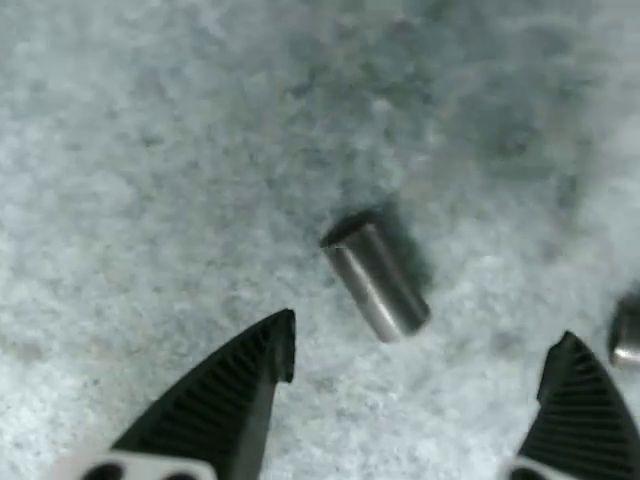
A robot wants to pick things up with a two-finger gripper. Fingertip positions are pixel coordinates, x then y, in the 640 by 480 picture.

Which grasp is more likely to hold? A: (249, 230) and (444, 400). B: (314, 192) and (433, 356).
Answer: B

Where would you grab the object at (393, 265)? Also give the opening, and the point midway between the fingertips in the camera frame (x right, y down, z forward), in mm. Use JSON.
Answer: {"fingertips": [[299, 199], [439, 353]], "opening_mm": 66, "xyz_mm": [13, 12, 133]}

